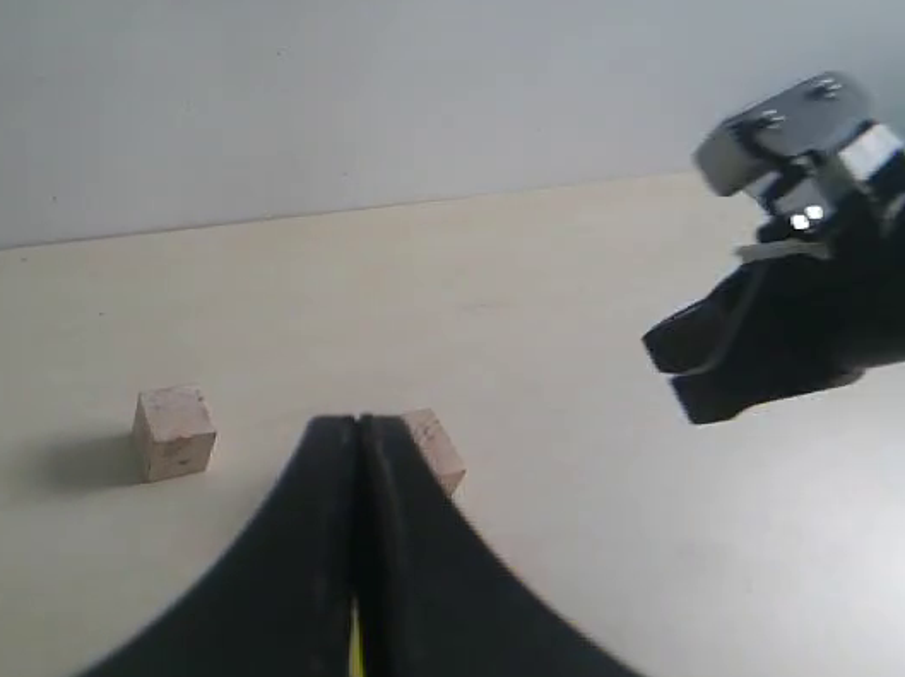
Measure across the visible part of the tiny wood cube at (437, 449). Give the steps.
True size ≈ 5.4 cm
Edges: (415, 410), (457, 484)
Size in pixels = √((457 − 415)² + (484 − 410)²) = 85 px
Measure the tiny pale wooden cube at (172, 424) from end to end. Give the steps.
True size ≈ 5.4 cm
Edges: (165, 389), (182, 474)
Size in pixels = √((182 − 165)² + (474 − 389)²) = 87 px
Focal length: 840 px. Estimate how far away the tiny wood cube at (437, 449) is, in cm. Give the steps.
Depth = focal length × true size ÷ size in pixels = 840 × 5.4 ÷ 85 = 53.4 cm
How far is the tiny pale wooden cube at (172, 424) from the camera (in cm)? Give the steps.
Depth = focal length × true size ÷ size in pixels = 840 × 5.4 ÷ 87 = 52.1 cm
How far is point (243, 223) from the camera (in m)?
0.73
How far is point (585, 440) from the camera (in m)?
0.65
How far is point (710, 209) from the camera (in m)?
0.98
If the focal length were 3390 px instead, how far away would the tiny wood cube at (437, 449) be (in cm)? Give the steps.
Depth = focal length × true size ÷ size in pixels = 3390 × 5.4 ÷ 85 = 215.4 cm
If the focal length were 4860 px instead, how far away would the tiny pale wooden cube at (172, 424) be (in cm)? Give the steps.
Depth = focal length × true size ÷ size in pixels = 4860 × 5.4 ÷ 87 = 301.7 cm
